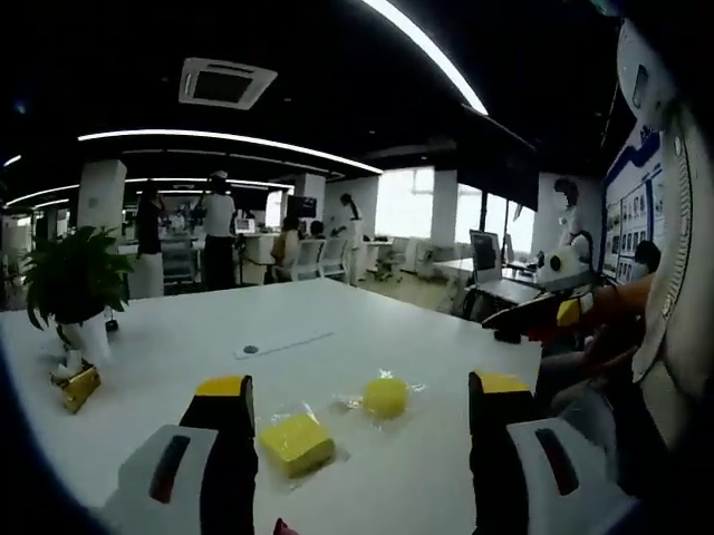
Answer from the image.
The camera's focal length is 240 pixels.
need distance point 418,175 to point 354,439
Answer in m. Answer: 5.77 meters
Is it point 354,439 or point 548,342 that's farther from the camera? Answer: point 354,439
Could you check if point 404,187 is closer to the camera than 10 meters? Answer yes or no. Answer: yes
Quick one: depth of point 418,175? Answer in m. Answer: 5.30 meters
